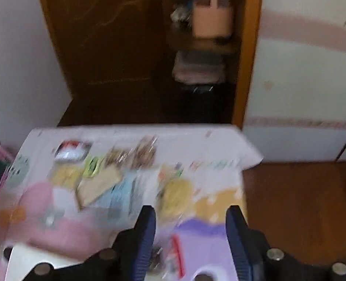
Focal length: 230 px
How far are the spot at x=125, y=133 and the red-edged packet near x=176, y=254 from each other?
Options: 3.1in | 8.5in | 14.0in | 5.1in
14.0in

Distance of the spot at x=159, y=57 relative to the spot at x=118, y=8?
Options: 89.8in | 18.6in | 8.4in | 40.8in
18.6in

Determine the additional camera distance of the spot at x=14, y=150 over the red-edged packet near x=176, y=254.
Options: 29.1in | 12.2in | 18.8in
29.1in

